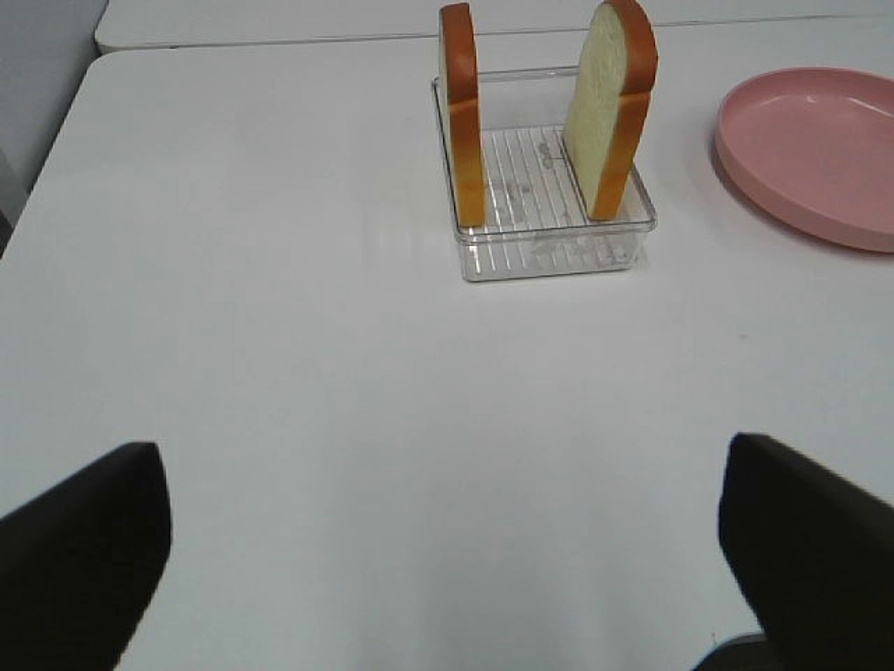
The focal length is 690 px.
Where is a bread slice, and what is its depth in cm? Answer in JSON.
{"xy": [461, 115], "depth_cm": 44.5}
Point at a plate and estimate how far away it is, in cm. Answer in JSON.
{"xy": [805, 133], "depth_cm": 58.1}
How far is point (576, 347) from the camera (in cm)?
44.5
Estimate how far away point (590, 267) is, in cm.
48.4
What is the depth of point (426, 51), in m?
0.680
